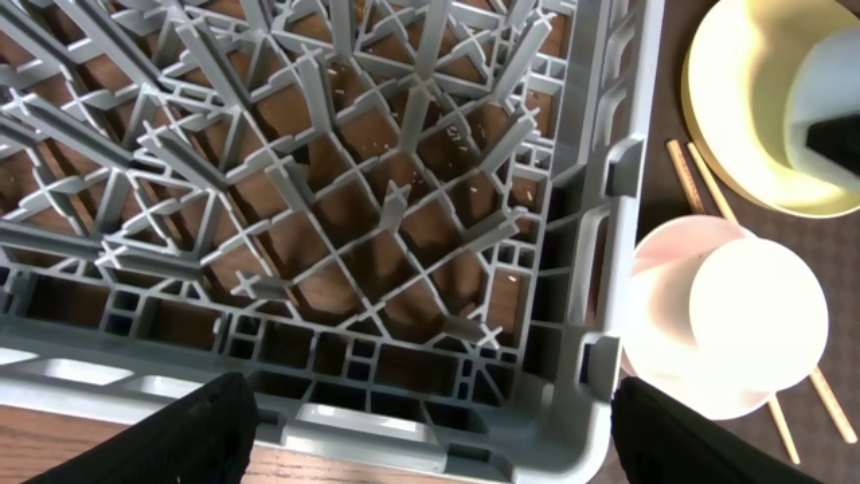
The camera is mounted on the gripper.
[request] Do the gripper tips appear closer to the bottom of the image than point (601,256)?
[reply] yes
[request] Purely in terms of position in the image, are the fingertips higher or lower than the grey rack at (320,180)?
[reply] lower
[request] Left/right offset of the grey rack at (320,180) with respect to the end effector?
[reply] left 0.071 m
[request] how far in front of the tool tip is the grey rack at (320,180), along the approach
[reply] about 0.194 m
